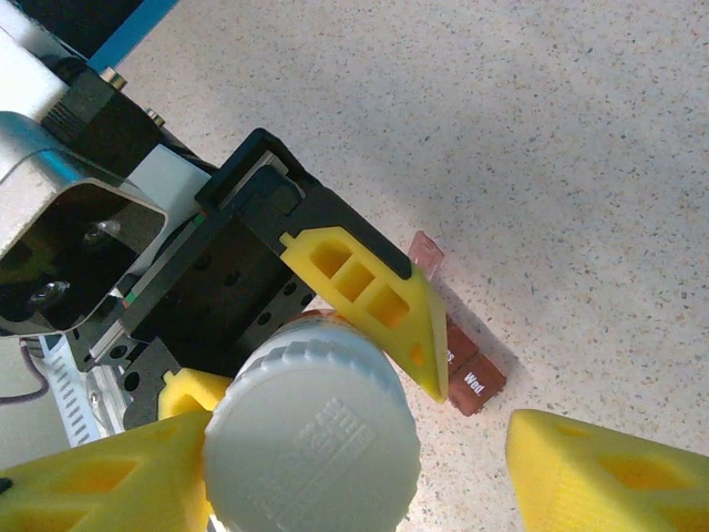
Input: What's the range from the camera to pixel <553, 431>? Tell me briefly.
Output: Roughly 0.077m from the viewpoint.
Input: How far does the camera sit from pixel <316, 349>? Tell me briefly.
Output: Somewhere near 0.083m.
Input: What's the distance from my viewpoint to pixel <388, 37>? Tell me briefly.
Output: It's roughly 0.415m from the lens.
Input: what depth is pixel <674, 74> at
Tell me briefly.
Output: The depth is 0.315m.
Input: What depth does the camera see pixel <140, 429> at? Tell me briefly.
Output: I'd estimate 0.080m.
